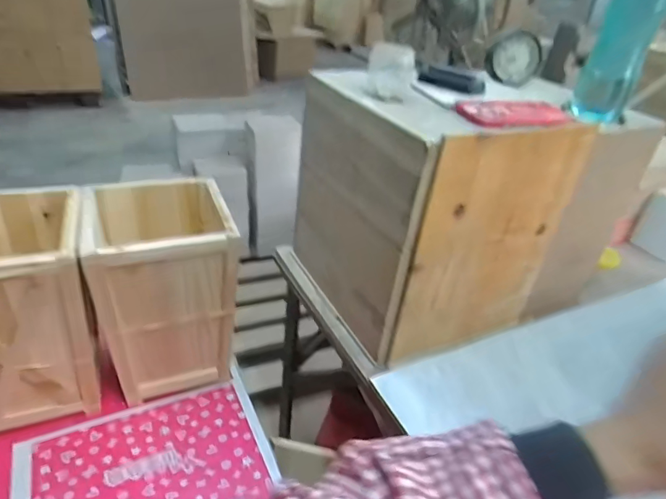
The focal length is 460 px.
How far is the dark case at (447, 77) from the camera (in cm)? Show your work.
Edge pixels: (417, 71), (485, 84)
Actual size ≈ 11.1 cm
Size in the image = sqrt((485 - 417)^2 + (84 - 71)^2) = 69 px
Depth = focal length * actual size / size in the image = 460 * 11.1 / 69 = 74.0 cm
